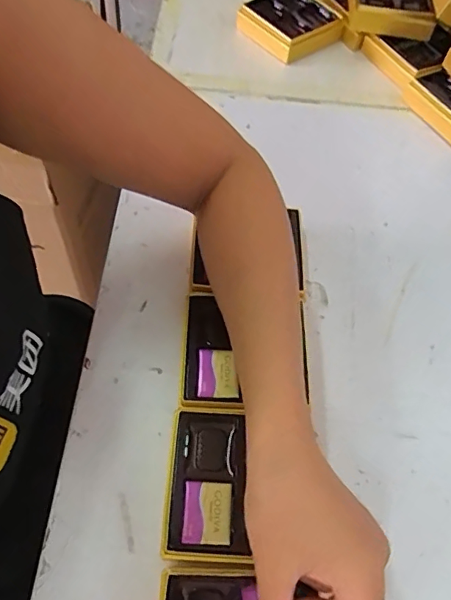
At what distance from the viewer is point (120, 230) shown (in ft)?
1.564

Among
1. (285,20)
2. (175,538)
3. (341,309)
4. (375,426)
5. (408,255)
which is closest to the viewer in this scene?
(175,538)

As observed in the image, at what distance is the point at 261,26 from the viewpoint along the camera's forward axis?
65.5 cm

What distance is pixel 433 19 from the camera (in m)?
0.623

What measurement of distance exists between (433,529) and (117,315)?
0.296 m

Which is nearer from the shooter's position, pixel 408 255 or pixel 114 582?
pixel 114 582

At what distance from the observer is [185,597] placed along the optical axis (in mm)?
288

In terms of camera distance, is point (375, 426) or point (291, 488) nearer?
point (291, 488)

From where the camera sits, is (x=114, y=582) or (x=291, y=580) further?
(x=114, y=582)

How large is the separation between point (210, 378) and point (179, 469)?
0.071 m

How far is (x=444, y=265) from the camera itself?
1.577 feet

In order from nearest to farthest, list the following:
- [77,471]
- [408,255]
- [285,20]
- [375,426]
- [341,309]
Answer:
[77,471] → [375,426] → [341,309] → [408,255] → [285,20]

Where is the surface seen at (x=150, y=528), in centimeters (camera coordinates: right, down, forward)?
(-5.0, 15.5, 32.3)

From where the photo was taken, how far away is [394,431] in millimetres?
380

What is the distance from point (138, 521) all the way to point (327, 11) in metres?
0.667

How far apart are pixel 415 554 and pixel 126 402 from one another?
23.5cm

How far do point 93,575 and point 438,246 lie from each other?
0.421m

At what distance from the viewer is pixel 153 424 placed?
1.204 ft

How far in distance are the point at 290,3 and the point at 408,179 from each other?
0.328 metres

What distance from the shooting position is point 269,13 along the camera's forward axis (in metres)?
0.673

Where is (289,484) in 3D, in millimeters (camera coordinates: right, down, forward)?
(34, 99, 255)

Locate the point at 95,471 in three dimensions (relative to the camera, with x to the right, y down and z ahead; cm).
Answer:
(-9.3, 12.4, 34.6)

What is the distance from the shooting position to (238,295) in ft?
1.084
